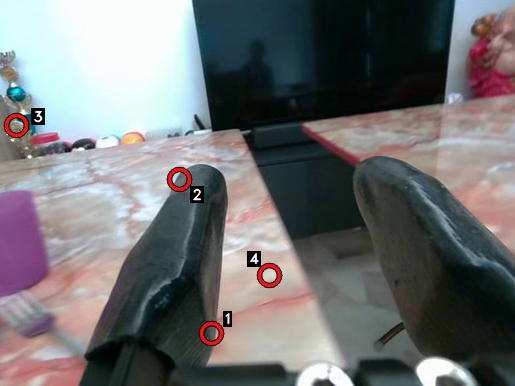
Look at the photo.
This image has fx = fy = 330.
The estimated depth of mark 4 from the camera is 0.28 meters.
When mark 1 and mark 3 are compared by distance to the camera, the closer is mark 1.
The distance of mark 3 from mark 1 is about 1.60 meters.
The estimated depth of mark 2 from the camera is 0.09 meters.
